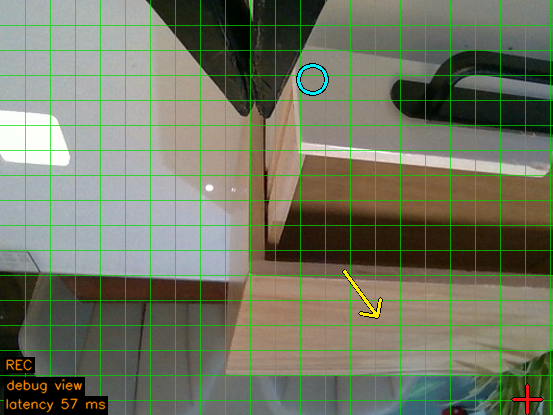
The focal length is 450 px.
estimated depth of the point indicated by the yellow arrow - 372 millimetres
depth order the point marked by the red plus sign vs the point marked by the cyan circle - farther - the point marked by the red plus sign
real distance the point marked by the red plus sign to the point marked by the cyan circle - 571 millimetres
